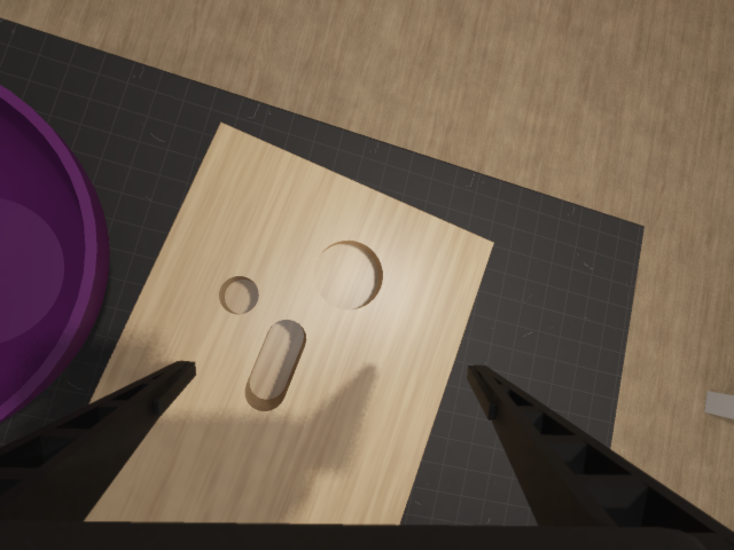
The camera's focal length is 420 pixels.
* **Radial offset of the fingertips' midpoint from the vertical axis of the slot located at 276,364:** 0.022 m
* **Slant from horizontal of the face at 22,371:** 52°
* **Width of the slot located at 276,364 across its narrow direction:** 0.021 m
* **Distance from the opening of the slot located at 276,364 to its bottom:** 0.032 m
